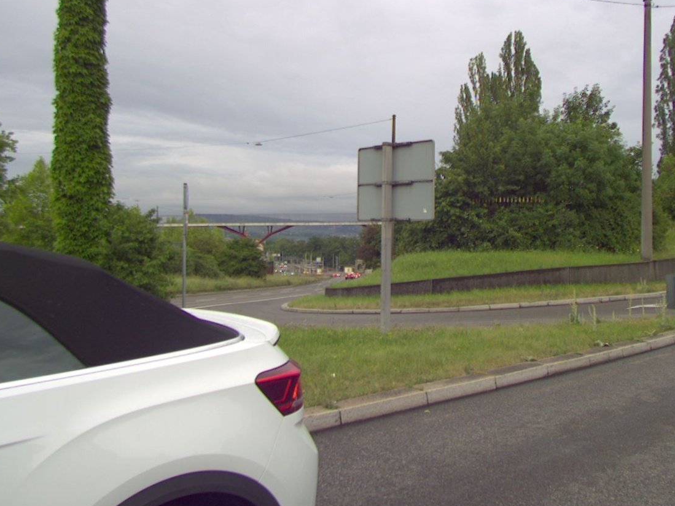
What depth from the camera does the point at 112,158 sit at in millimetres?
13291

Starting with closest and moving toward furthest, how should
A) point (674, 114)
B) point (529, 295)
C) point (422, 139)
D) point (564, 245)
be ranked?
point (422, 139), point (529, 295), point (564, 245), point (674, 114)

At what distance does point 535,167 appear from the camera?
3150cm

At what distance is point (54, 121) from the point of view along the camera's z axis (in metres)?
12.6

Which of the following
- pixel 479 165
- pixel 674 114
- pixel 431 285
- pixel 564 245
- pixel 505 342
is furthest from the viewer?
pixel 674 114

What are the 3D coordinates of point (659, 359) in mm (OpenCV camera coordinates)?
(4684, 1493, 8776)

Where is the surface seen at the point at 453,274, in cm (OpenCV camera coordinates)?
(461, 83, 2387)

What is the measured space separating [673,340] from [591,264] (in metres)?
13.6

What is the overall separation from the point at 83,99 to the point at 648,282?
20114 millimetres

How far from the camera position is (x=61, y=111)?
12583 mm

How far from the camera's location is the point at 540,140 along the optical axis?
30471mm

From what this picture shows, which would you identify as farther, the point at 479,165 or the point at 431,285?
the point at 479,165

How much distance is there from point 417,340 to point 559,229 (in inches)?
916

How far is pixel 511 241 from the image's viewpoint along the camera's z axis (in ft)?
100

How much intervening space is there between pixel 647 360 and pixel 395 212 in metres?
5.42

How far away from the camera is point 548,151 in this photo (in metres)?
30.8

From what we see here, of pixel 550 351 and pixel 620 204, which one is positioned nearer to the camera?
pixel 550 351

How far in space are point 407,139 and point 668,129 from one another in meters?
62.4

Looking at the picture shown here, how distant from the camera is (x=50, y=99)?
1276 cm

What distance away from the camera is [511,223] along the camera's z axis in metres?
30.8

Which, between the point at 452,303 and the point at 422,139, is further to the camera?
the point at 452,303

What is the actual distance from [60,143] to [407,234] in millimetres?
24928

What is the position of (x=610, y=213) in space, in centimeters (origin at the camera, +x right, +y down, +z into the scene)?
(1388, -193, 3063)
